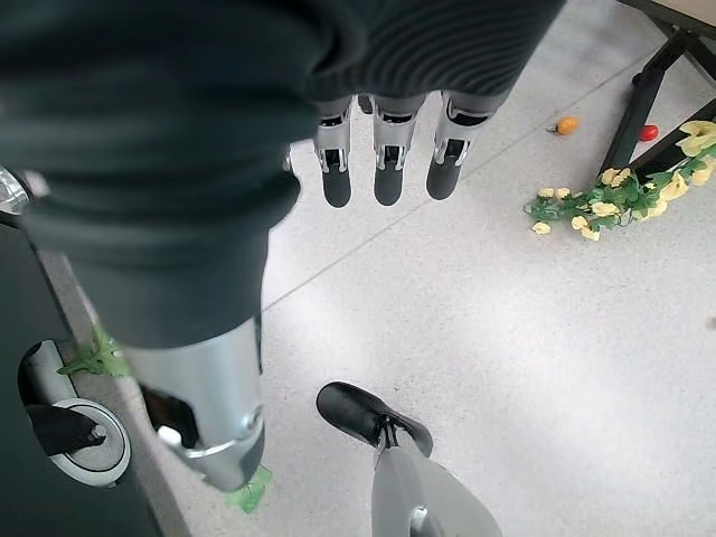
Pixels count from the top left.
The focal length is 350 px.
I want the depth gap: how far behind point x=628, y=305 is point x=593, y=100?
1) 3.9 inches 2) 2.1 inches
Answer: 1
what depth is point x=331, y=437 at
1) 11.4 inches 2) 22.6 inches
Answer: 2
distance camera point x=75, y=482
1) 28.5 inches 2) 18.0 inches
Answer: 2
What's the camera depth reading for point x=237, y=303?
1) 2.6 inches 2) 1.2 inches 3) 0.6 inches
Answer: 1
Give the 3D distance separating point x=75, y=482 and point x=331, y=437.
1) 13.8 inches 2) 19.6 inches
Answer: 1
Quick one: depth of point x=463, y=267?
1) 24.8 inches 2) 50.8 inches
Answer: 1
Along the viewing direction, how far away is point x=538, y=411?
1) 32.2 inches 2) 22.2 inches 3) 46.6 inches 4) 15.4 inches
Answer: 2
